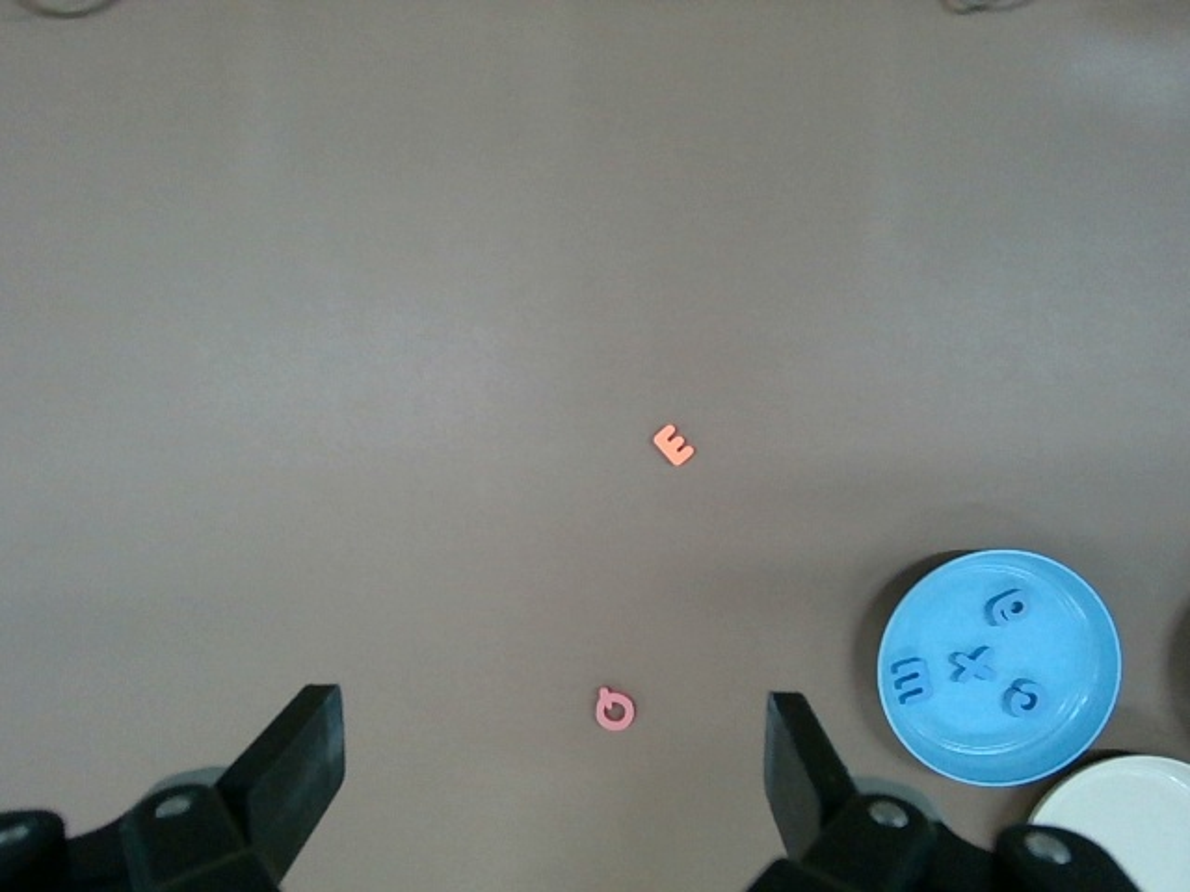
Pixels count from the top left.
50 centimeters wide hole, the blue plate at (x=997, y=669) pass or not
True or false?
True
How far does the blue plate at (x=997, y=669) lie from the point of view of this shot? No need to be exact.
60 centimeters
